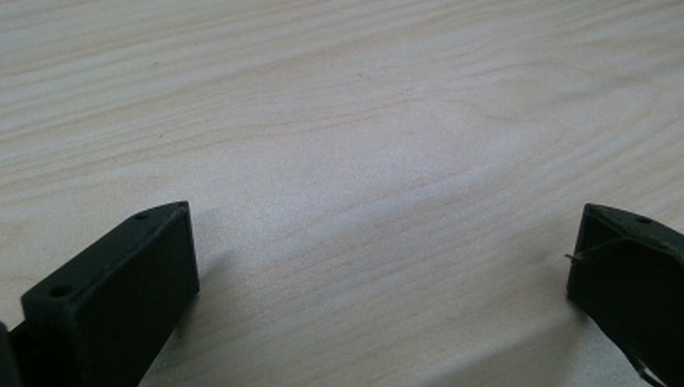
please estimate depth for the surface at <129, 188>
11.6 cm.

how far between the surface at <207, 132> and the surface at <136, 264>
6.4 cm.

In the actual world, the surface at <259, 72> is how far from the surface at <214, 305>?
7.9 cm.

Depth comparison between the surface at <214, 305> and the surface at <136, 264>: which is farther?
The surface at <214, 305>.

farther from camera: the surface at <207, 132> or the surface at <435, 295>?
The surface at <207, 132>.

